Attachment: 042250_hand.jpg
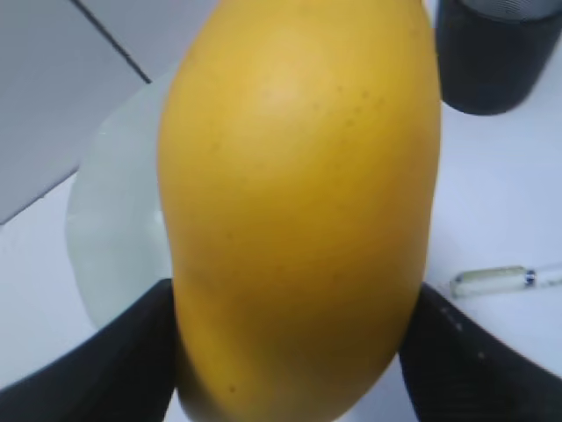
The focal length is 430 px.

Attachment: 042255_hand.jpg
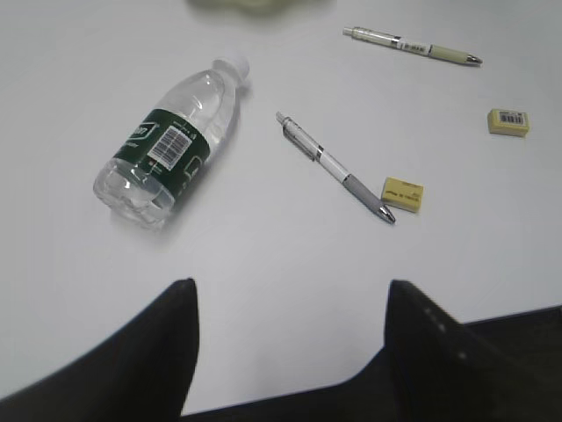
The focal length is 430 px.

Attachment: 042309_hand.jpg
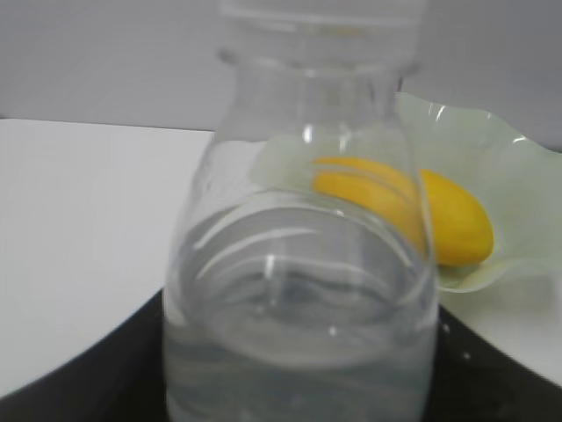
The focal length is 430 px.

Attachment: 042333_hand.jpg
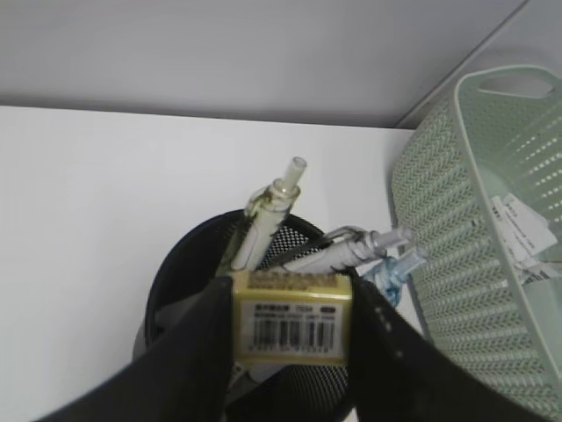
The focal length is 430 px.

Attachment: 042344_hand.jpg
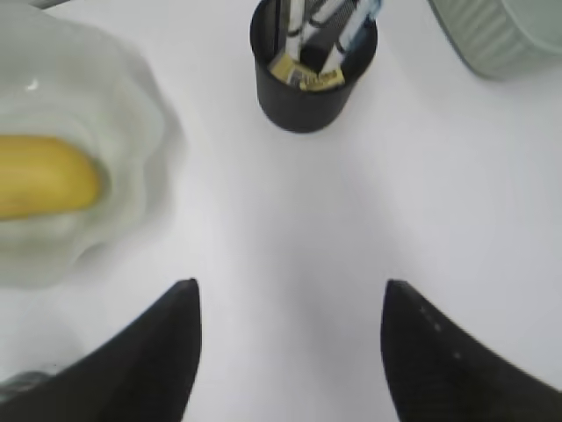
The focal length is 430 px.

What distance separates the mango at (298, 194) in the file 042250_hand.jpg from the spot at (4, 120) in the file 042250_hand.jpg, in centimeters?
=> About 32.2 cm
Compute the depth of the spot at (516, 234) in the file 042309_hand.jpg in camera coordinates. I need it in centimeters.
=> About 29.1 cm
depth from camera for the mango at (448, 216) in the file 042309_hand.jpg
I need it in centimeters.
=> About 26.4 cm
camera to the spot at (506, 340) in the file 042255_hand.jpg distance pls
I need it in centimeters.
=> About 32.7 cm
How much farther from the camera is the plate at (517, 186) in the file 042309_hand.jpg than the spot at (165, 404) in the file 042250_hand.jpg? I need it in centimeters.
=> 21.5 cm
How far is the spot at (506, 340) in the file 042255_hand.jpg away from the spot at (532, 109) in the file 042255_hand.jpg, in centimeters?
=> About 23.1 cm
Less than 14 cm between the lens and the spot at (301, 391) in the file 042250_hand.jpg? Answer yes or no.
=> Yes
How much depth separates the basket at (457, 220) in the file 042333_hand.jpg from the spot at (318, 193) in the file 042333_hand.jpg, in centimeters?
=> About 5.3 cm
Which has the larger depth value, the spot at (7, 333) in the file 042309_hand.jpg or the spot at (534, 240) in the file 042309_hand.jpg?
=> The spot at (534, 240) in the file 042309_hand.jpg
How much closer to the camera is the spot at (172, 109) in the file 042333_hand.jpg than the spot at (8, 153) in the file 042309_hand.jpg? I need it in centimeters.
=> 8.1 cm
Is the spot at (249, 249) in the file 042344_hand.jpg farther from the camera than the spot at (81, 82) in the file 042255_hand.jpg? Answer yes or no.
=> No
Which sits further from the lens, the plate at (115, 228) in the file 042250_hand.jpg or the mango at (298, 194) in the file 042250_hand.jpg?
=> The plate
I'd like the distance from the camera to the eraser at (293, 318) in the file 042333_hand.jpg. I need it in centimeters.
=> About 11.1 cm
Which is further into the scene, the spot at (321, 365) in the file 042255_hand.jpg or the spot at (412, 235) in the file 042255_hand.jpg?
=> The spot at (412, 235) in the file 042255_hand.jpg
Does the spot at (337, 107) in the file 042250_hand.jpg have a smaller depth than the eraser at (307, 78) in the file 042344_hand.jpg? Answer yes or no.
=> Yes
